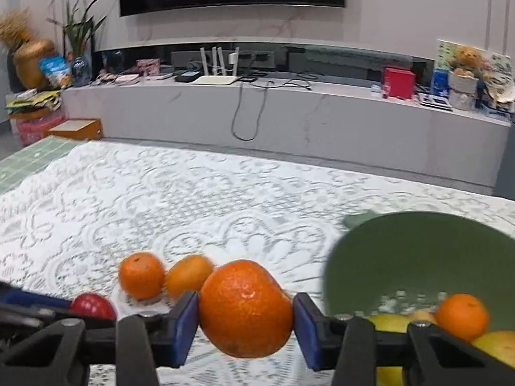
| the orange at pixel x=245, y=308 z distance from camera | 0.128 m |
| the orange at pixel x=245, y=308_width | 0.035 m |
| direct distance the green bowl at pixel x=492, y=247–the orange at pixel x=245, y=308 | 0.244 m |
